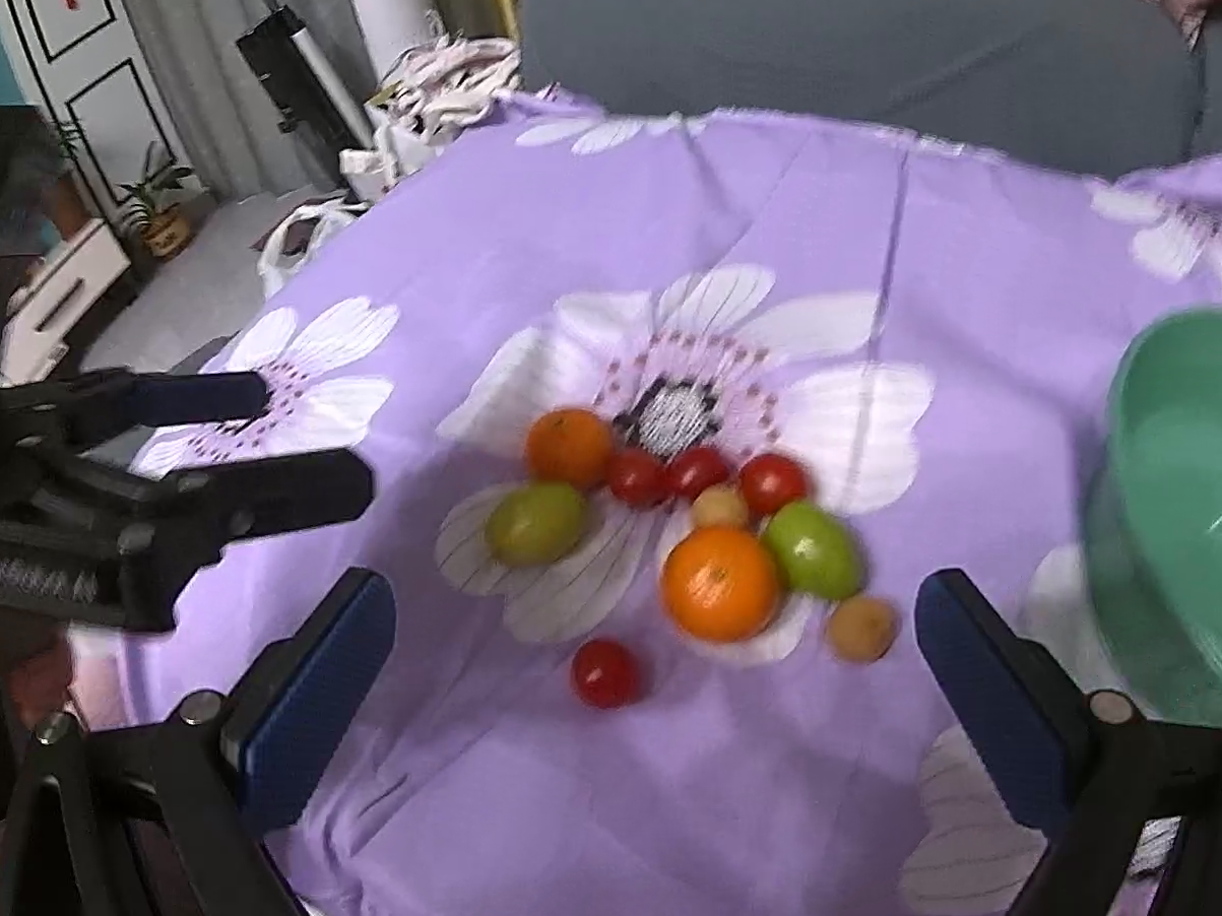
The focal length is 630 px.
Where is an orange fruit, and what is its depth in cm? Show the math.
Location: (718, 583)
Endpoints: (661, 584), (779, 584)
Span in the image = 779 - 661 = 118 px
Real span ≈ 4.3 cm
Depth = focal length × real span / span in the image = 630 × 4.3 / 118 = 23.0 cm
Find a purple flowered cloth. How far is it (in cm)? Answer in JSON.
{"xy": [769, 858], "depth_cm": 16.4}
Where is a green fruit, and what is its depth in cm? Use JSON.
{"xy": [814, 550], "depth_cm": 22.9}
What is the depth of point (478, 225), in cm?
48.8
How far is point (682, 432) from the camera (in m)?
0.306
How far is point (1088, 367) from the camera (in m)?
0.284
